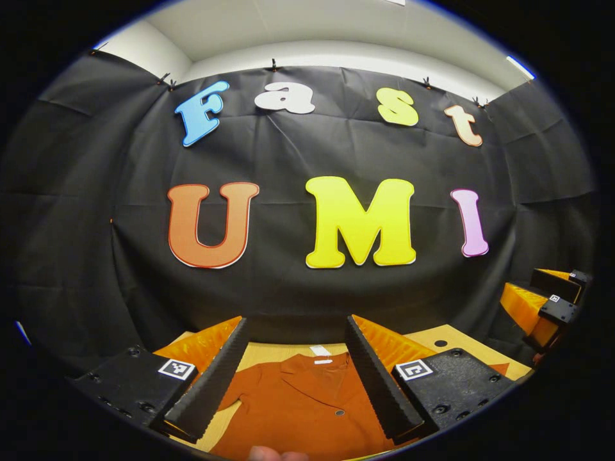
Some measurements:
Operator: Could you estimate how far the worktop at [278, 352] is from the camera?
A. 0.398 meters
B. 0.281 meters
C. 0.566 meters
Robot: C.
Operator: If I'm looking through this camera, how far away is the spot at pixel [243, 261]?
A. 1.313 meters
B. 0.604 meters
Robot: B.
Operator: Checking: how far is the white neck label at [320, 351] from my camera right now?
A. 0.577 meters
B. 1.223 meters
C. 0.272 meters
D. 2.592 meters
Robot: A.
